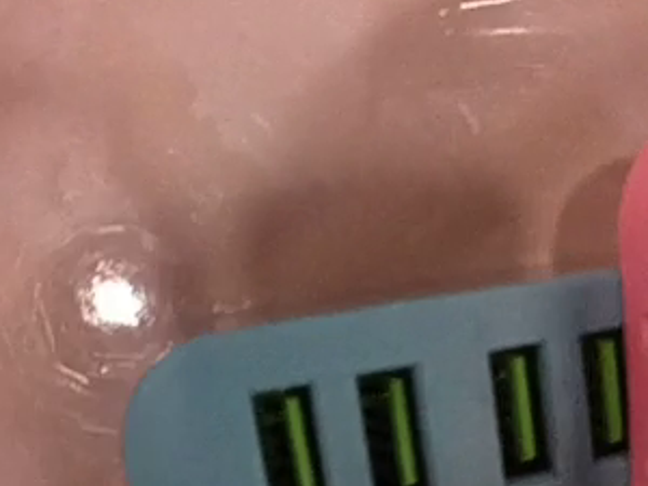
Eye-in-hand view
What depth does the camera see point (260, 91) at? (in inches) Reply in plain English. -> Maybe 3.9 in.
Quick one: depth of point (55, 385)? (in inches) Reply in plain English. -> Close to 3.7 in.
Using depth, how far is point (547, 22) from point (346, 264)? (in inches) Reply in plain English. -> That's roughly 1.8 in.
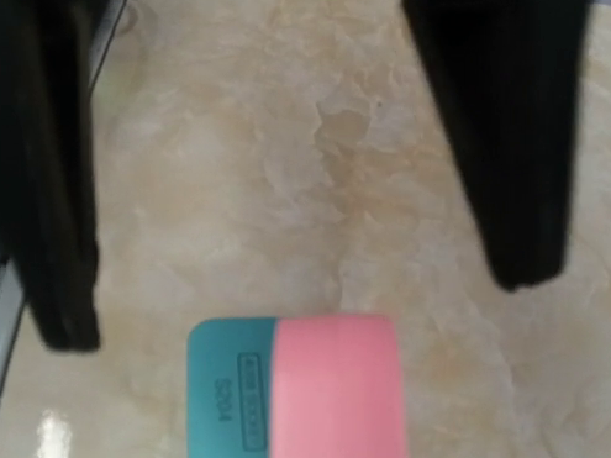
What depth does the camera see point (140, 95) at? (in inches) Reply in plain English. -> Maybe 12.6 in.
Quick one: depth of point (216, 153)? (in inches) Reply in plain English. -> Close to 11.8 in.
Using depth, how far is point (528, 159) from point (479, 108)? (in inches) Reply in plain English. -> That's roughly 0.9 in.
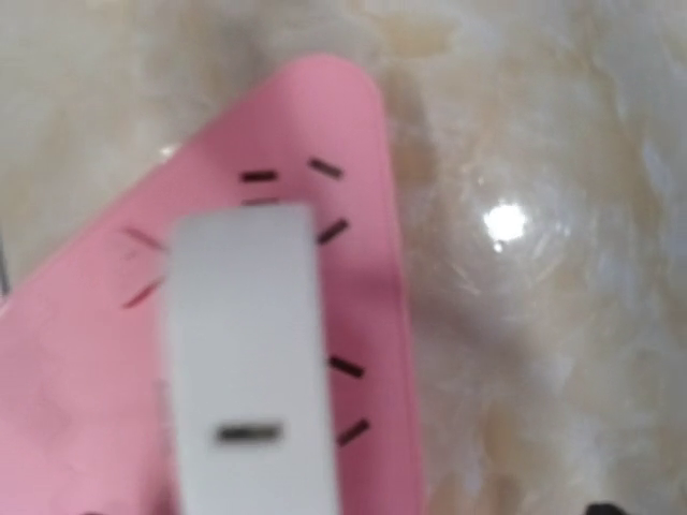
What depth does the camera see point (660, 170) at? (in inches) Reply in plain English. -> Maybe 5.3 in.
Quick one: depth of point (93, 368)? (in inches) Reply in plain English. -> Close to 4.2 in.
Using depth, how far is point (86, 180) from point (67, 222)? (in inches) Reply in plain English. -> That's roughly 0.5 in.
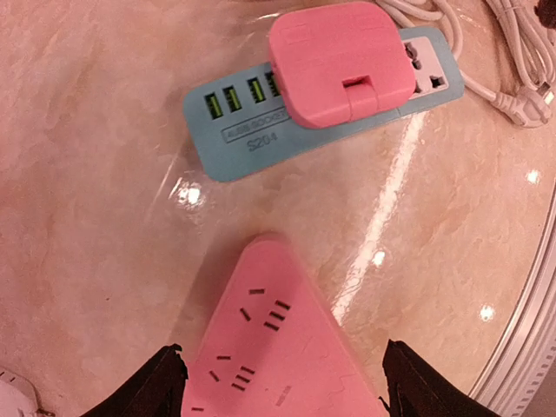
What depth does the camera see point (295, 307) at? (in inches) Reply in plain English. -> Maybe 5.6 in.
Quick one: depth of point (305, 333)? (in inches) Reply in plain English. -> Close to 5.6 in.
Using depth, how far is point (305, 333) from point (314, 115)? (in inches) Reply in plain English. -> That's roughly 4.0 in.
